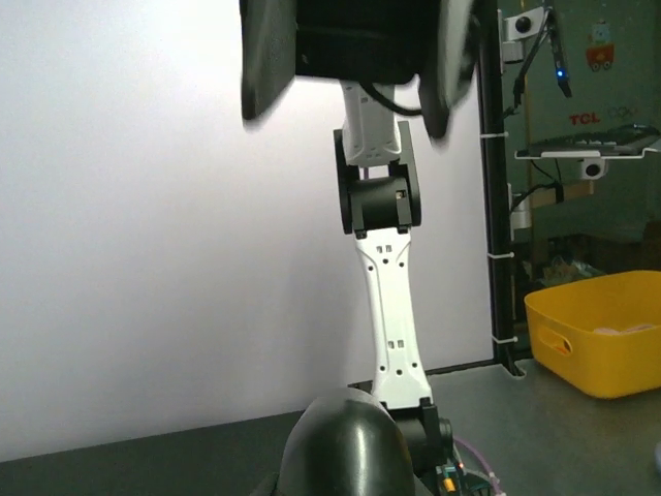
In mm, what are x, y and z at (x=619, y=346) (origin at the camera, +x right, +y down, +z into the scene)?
(414, 141, 628)

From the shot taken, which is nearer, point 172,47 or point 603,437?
point 603,437

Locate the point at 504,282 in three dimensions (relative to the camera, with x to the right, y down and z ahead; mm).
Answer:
(308, 61, 785)

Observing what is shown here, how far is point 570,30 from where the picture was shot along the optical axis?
2365mm

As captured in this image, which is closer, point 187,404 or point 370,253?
point 370,253

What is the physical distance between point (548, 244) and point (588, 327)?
218.2 cm

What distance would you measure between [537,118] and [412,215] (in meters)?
2.342

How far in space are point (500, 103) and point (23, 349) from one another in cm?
87.8

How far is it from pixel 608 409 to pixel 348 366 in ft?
1.346

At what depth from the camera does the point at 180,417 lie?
0.787 metres

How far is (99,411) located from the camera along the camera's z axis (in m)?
0.774

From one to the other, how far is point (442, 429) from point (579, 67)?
2.598 meters

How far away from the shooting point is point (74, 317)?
745 millimetres

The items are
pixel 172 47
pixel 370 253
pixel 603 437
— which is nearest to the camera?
pixel 370 253

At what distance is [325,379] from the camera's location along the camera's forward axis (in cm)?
80.4

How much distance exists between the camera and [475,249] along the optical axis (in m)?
0.794

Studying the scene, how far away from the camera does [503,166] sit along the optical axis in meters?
0.737

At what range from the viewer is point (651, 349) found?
63.6 cm

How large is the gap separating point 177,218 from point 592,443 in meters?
0.688

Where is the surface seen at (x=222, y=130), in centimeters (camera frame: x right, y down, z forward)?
(-16.9, -18.4, 71.1)

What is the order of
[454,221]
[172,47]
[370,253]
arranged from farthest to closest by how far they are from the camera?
[454,221]
[172,47]
[370,253]

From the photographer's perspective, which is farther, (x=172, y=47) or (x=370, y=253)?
(x=172, y=47)

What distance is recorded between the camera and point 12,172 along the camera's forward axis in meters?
0.694
